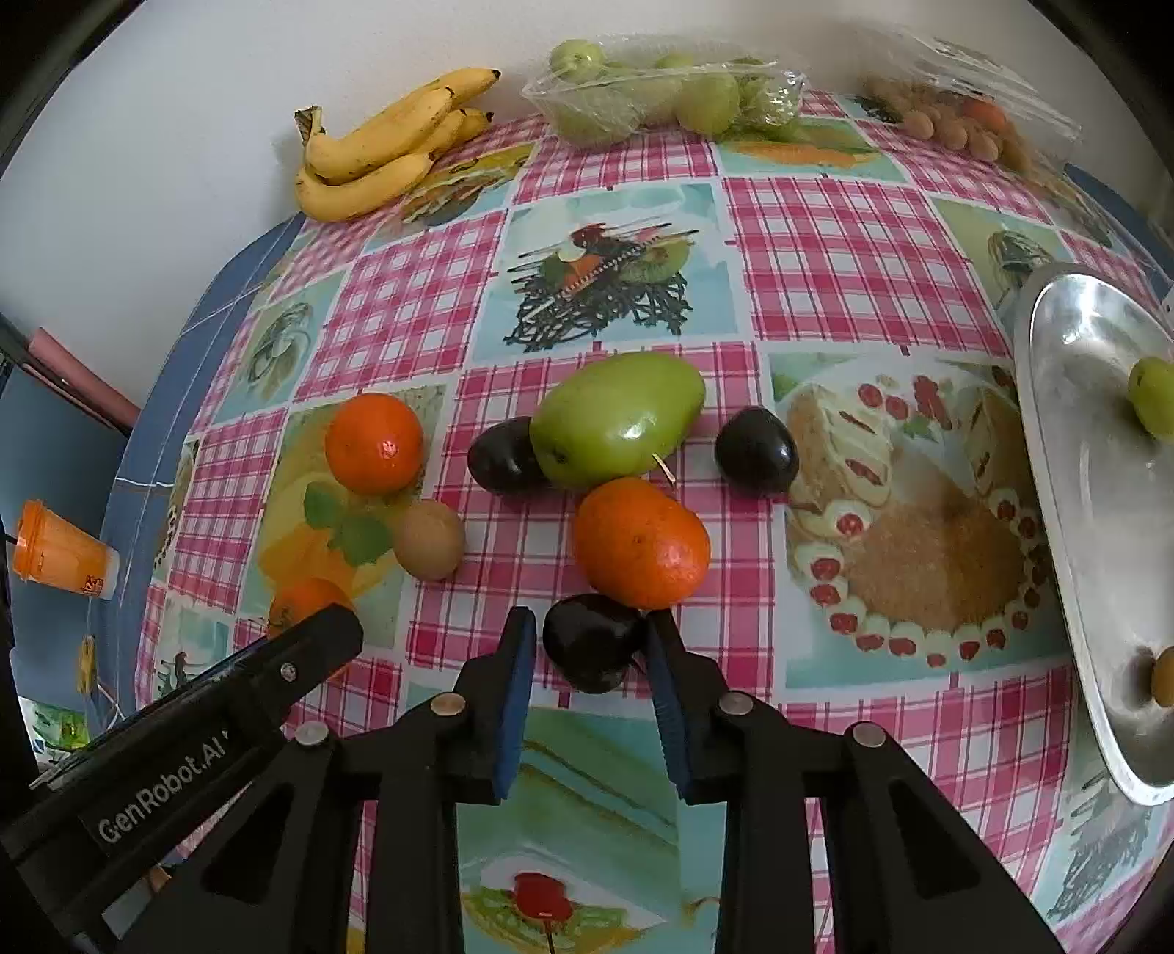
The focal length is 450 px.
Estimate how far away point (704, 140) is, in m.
0.211
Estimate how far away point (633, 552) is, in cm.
10.8
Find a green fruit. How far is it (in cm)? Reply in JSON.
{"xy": [633, 405], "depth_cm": 12.0}
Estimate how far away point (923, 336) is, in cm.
13.4
